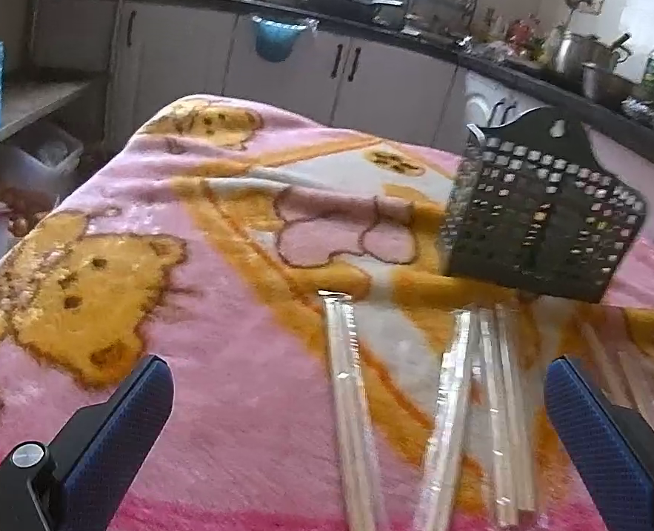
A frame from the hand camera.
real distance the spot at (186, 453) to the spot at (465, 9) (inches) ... 86.6
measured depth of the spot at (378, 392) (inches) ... 10.1
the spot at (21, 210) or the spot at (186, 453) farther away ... spot at (21, 210)
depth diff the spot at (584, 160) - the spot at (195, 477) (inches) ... 8.3
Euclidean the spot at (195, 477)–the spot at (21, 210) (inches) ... 40.3
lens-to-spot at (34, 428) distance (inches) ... 6.9
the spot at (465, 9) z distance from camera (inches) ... 72.2
